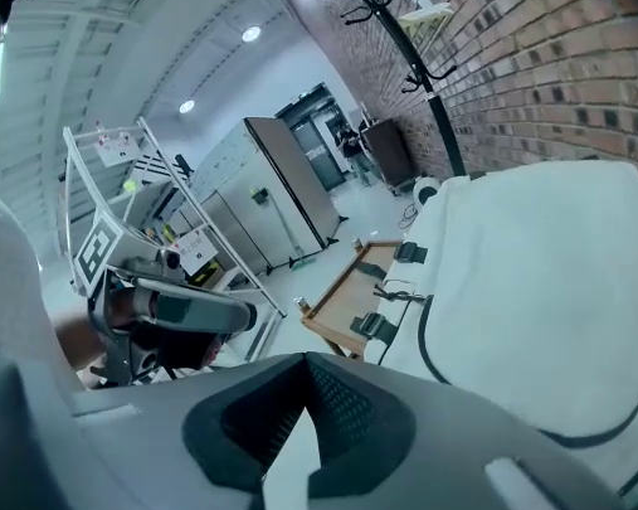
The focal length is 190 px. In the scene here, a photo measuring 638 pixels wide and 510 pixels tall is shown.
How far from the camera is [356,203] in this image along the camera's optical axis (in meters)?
3.338

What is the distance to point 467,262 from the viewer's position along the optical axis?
17.5 cm

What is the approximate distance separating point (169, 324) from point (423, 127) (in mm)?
2127

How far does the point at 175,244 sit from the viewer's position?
95.1 cm

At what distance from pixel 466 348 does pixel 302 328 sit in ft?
4.436

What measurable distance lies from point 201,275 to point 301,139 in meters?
5.056

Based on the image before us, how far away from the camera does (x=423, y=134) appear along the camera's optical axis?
1552 mm

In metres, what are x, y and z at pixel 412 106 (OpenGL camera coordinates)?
(0.875, 1.376, -1.425)

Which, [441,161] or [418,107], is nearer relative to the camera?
[418,107]

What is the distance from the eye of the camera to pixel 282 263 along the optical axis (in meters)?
2.639

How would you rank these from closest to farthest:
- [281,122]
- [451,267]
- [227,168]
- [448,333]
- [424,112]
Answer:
[448,333] < [451,267] < [424,112] < [227,168] < [281,122]

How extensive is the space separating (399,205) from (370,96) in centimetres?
199.2

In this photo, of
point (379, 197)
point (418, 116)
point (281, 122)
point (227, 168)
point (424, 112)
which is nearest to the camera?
point (424, 112)

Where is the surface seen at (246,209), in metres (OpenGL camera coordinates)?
(-0.928, 0.585, -2.300)

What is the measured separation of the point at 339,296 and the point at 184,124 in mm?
6946

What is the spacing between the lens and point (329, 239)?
2470 mm

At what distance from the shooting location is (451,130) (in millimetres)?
559

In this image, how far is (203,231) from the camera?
1161mm

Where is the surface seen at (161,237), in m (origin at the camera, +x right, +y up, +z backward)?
(-0.981, 0.117, -0.975)

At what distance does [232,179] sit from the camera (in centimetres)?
211.5

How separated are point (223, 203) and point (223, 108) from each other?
14.994 ft

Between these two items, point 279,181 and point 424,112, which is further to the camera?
point 279,181
